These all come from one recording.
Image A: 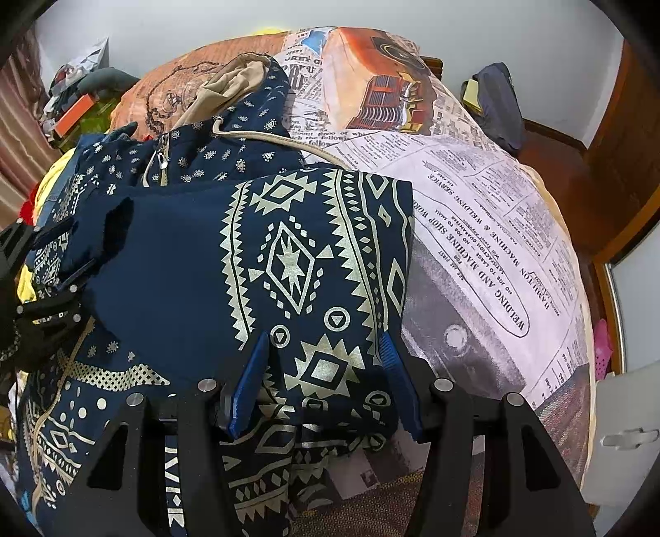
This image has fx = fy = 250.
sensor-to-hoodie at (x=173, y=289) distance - 13.2 cm
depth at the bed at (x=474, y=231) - 14.6 cm
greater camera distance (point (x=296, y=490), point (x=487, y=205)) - point (x=487, y=205)
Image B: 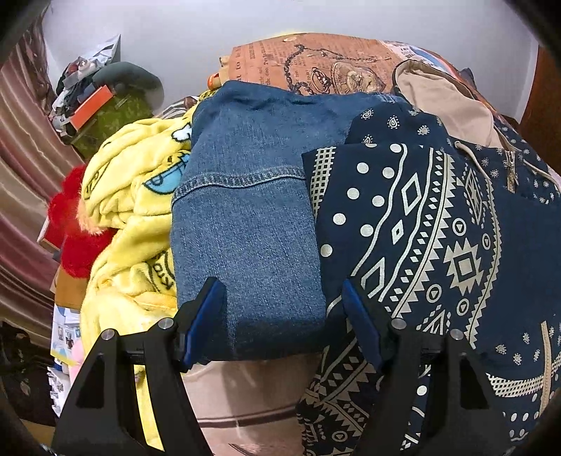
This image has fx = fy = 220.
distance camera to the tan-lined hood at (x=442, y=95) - 21.6 cm
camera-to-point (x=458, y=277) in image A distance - 13.5 cm
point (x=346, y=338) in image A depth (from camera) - 11.1 cm
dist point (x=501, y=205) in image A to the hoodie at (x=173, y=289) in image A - 23.8 cm
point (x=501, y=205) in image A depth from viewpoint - 15.8 cm
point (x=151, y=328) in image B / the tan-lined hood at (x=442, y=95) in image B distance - 41.5 cm
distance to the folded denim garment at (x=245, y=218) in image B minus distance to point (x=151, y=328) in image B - 7.5 cm
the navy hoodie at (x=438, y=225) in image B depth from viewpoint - 10.5 cm
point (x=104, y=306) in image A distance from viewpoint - 12.9 cm
